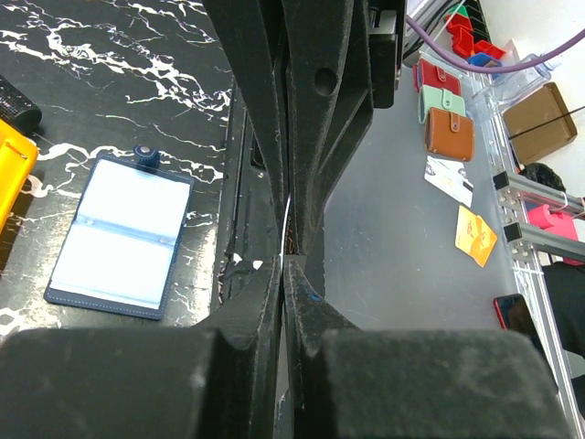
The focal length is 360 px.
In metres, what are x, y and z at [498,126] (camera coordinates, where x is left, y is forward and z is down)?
(-0.463, 0.770, -0.208)

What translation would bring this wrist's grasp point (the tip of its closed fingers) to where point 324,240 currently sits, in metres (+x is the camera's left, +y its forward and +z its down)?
(-0.053, 0.320, 0.005)

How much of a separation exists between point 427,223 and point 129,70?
47.5 centimetres

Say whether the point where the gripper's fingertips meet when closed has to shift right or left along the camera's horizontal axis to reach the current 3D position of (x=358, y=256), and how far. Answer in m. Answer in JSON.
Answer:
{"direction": "right", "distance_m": 0.100}

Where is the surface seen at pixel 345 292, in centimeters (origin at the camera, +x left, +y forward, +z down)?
(-7.6, 45.4, 8.8)

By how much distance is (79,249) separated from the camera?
0.331 meters

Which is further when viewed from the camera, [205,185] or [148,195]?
[205,185]

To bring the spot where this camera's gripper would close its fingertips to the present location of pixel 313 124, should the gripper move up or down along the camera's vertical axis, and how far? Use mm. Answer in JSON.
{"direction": "up", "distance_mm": 54}

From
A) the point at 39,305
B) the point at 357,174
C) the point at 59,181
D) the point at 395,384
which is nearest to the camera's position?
the point at 395,384

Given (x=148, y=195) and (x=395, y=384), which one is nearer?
(x=395, y=384)

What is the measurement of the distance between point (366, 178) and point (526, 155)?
7.214 ft

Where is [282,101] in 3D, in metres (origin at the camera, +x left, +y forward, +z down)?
(0.001, 0.133, -0.045)

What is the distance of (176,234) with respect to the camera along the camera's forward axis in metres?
0.377

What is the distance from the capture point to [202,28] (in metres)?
0.506

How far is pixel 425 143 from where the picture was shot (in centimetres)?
63.8

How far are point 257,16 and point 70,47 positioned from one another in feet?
1.335

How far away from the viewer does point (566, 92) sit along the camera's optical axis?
212.4 cm

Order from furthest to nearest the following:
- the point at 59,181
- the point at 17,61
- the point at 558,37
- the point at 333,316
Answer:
the point at 558,37
the point at 17,61
the point at 59,181
the point at 333,316

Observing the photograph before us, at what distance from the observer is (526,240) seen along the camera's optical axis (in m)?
0.644

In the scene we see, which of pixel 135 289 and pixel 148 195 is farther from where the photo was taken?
pixel 148 195

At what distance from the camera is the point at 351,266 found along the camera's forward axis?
472mm

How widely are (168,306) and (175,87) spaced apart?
273mm

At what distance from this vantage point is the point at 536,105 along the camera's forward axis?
86.17 inches

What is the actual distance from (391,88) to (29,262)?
0.335m

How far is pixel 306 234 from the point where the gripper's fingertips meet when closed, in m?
0.020

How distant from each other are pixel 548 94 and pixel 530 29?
58.9 centimetres

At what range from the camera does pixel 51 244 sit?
0.332m
